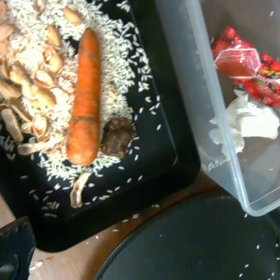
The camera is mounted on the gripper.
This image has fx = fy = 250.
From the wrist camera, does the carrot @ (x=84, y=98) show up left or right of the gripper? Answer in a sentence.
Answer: Relative to my fingers, the carrot @ (x=84, y=98) is on my left.
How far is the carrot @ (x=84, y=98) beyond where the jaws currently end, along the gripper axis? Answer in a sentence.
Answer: Ignoring sideways offset, the carrot @ (x=84, y=98) is ahead of the fingertips along the approach axis by 6.1 in.
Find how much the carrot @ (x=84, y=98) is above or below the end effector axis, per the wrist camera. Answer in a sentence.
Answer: To line the gripper up with the carrot @ (x=84, y=98) in its own frame, it must move 0.2 in up.
